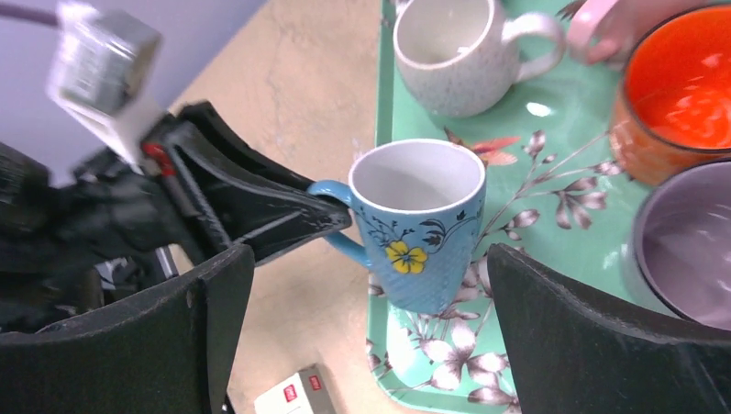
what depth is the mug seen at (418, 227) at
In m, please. 0.210 m
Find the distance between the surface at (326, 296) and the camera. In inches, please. 15.0 in
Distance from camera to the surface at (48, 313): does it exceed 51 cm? no
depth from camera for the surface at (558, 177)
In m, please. 0.311 m
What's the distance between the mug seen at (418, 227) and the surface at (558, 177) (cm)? 16.3 cm
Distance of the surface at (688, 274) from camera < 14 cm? no
